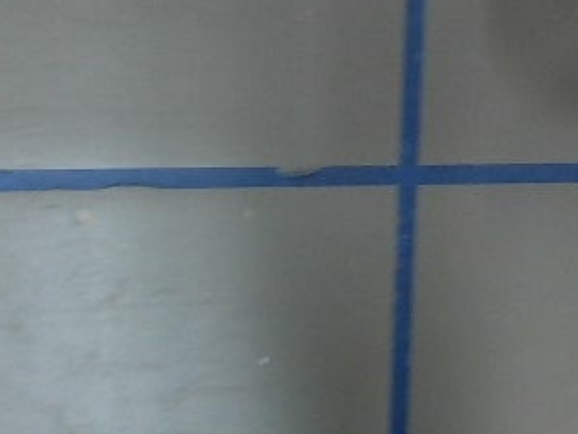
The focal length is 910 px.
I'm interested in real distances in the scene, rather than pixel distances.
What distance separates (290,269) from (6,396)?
15.0 cm

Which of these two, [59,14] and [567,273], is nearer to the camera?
[59,14]

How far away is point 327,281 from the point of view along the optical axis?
17.81 inches

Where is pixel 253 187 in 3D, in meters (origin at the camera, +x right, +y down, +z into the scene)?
(-0.017, -0.014, 0.443)

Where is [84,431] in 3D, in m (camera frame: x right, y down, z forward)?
(-0.100, 0.106, 0.459)

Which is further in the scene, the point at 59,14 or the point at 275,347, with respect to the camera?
the point at 275,347

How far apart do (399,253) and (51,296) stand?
17.0 centimetres

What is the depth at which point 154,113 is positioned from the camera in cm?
43.6

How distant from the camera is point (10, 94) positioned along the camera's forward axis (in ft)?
1.42

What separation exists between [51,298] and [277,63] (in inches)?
6.14

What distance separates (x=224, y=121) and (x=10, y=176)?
10.2cm

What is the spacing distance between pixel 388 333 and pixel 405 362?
18 mm

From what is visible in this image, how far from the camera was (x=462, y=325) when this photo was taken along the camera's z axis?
1.507ft

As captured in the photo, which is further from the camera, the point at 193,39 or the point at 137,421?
the point at 137,421

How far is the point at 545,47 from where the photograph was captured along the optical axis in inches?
17.28

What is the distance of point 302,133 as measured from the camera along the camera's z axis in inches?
17.33

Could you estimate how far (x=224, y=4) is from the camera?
429mm

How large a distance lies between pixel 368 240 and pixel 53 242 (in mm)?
151

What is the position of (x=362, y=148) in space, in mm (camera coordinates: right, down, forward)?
(36, -33, 443)

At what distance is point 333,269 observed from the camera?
0.45 meters

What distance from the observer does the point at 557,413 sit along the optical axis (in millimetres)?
470
